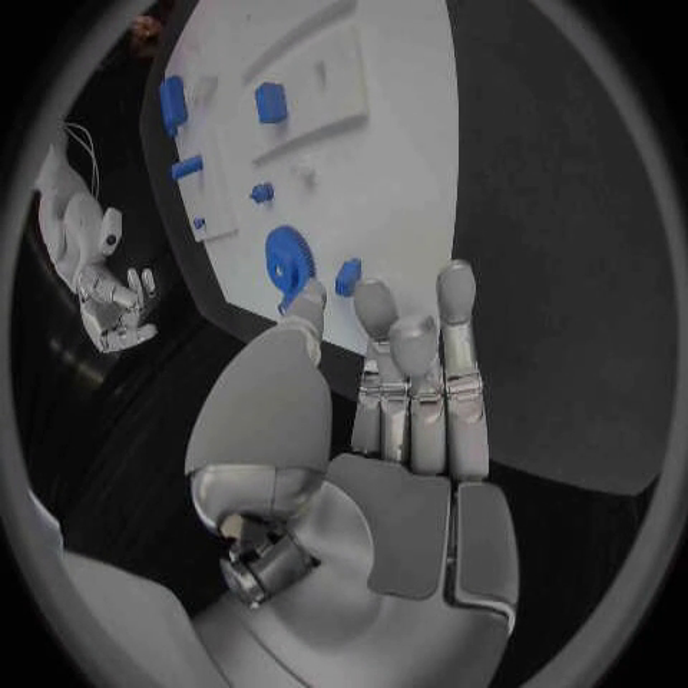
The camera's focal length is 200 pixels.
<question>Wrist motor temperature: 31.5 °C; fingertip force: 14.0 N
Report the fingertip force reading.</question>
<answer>The fingertip force is 14.0 N.</answer>
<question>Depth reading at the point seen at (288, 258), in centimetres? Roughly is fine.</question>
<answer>14 centimeters</answer>
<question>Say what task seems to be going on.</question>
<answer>The robot seems to be reaching for small parts on a work surface, perhaps to pick or assemble them.</answer>
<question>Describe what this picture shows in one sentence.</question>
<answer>A robot hand with grey finger pads reaches over a white surface holding several blue parts, with another white robot hand off to the left.</answer>
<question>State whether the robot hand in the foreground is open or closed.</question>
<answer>Open, fingers extended</answer>
